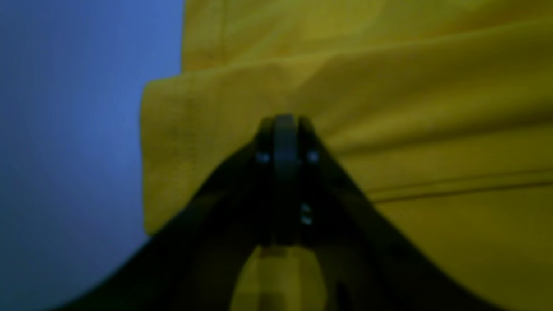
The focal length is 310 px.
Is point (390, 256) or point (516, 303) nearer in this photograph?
point (390, 256)

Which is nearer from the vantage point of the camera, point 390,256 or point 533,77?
point 390,256

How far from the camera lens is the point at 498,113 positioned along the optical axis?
133mm

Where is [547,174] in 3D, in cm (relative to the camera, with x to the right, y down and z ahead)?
(11.7, 0.8, 12.8)

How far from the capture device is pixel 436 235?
131mm

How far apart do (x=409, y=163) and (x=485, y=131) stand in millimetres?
37

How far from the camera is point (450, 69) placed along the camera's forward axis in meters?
0.138

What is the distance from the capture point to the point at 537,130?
0.132 m

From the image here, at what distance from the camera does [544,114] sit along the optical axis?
131 mm

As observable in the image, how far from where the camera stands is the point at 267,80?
14.7cm

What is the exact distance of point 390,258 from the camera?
6.0cm

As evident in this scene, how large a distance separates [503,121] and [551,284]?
0.070 metres

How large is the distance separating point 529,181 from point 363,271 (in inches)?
4.39

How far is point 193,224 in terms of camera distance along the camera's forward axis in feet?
0.222

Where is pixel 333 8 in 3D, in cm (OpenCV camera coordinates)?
(3.0, -7.7, 15.7)

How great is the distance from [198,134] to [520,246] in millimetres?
151

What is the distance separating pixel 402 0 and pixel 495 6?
0.141 ft

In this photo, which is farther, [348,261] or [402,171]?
[402,171]

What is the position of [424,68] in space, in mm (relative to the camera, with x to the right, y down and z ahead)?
(69, -40, 139)

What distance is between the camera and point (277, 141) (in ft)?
0.320

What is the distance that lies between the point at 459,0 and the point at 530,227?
0.364 ft
